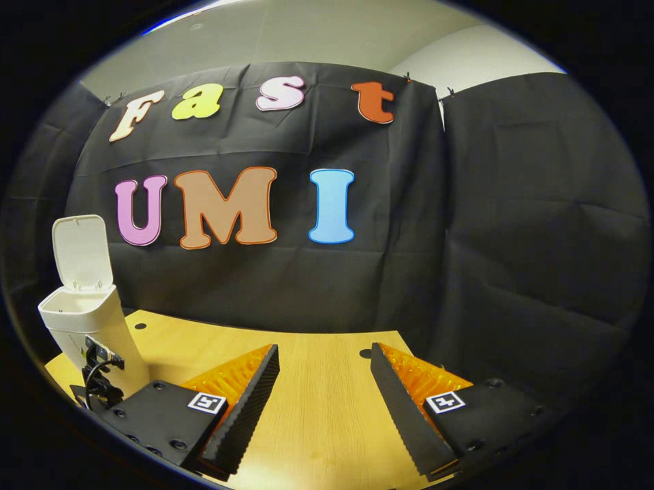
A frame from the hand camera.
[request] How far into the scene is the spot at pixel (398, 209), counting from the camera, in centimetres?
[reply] Around 75.4cm
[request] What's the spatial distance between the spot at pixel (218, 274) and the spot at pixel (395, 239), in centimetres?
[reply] Around 63.3cm
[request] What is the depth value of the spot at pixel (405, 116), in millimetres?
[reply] Around 713mm
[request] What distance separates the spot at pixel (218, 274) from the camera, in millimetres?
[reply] Around 709mm
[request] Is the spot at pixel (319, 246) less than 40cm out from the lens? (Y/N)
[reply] N
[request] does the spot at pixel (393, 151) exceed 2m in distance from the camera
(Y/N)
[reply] N
